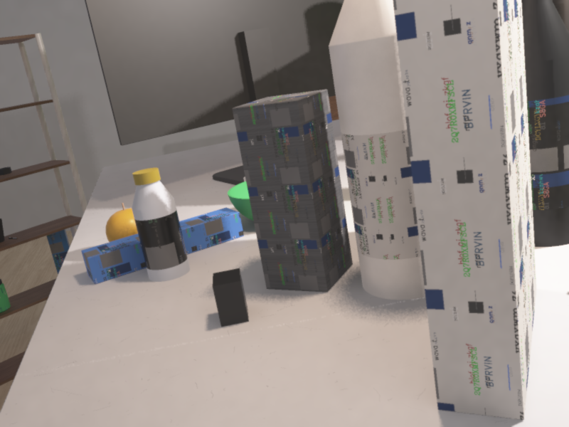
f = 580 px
I'd like to know which is nearer the camera: the bottle seen at x=158, y=228 or the box seen at x=294, y=190. Tell me briefly.
Going with the box.
Tell me how far into the scene the block seen at x=230, y=297 sits, measured from the camera. Answer in a sentence.
Its depth is about 0.54 m.
Pick the farther one: the point at x=178, y=355 or the point at x=437, y=141. Answer in a sentence.
The point at x=178, y=355 is further.
I want to know how far the point at x=352, y=333 is from the camera. Tell me briefly.
0.49 m or so.
What is the depth separation between the point at x=485, y=421 and the point at x=113, y=87, the farther of the two? Tell me briefly.
0.65 m behind.
Checking: how far is the point at x=268, y=173 from my camera right now? Tell me briefly.
Estimated at 0.56 m.
Check whether the distance from the camera to the point at x=289, y=62 exceeds 0.9 m.
yes
How far off is the block seen at x=230, y=297 from the bottle seen at x=158, y=228? Tell me briefly.
approx 0.17 m
